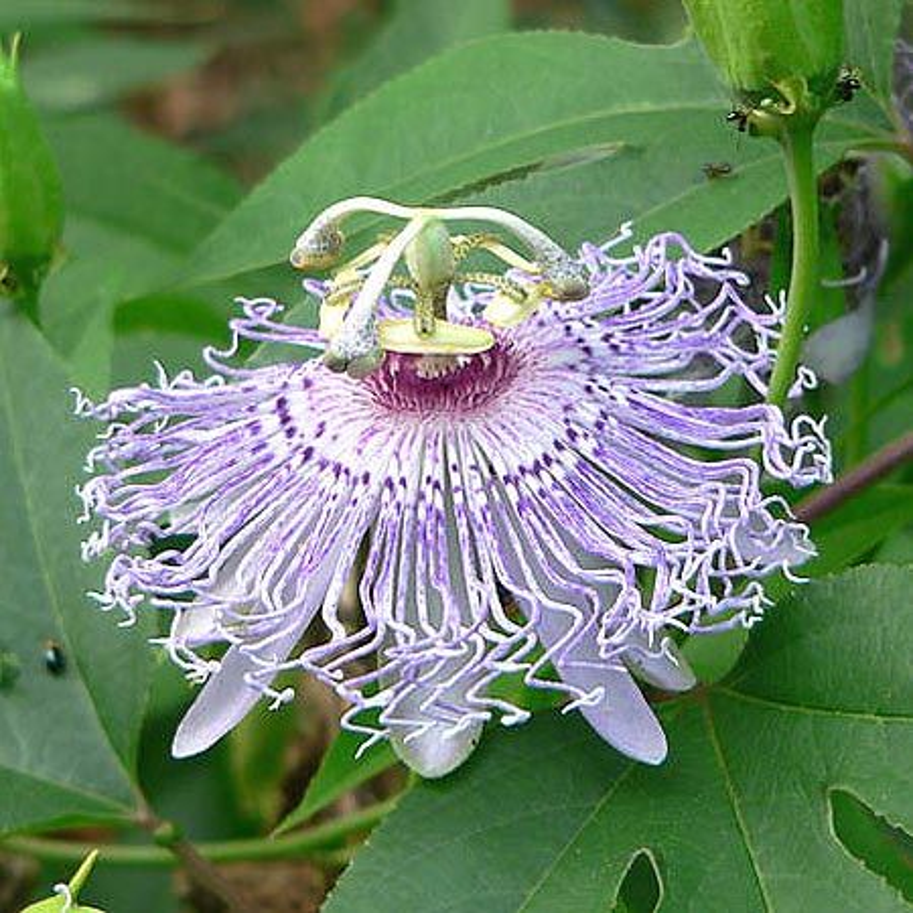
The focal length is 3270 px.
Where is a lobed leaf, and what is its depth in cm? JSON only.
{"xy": [532, 143], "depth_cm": 31.4}
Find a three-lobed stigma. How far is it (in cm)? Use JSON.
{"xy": [429, 281], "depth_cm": 26.9}
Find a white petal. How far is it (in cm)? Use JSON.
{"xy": [605, 692], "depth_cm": 26.9}
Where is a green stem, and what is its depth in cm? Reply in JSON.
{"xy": [800, 254], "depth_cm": 27.6}
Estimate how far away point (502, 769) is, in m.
0.278
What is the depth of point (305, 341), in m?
0.290
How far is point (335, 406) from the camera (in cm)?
28.3
